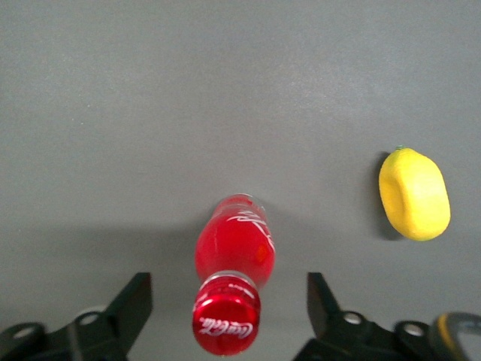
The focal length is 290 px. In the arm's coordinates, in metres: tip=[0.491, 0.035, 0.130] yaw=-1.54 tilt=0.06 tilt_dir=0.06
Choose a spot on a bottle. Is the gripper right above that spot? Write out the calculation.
Bottle: at (231, 259)
Going straight down, the gripper lands at: (225, 280)
Gap right in the image ~ 0.003 m
Gap up in the image ~ 0.015 m
Image right, in the arm's axes = (cos(yaw), sin(yaw)) = (cos(-1.54), sin(-1.54)) = (0.031, -1.000)
Image up, in the arm's axes = (-sin(yaw), cos(yaw)) = (1.000, 0.031)
Move = gap right * image right + gap up * image up = 0.003 * (0.031, -1.000) + 0.015 * (1.000, 0.031) = (0.015, -0.003) m
Goal = tip + move = (0.491, 0.035) + (0.015, -0.003) = (0.506, 0.032) m
Length of the move = sqrt(0.015**2 + (-0.003)**2) = 0.015 m
Lined up (within 0.02 m)? 0.015 < 0.02, so yes
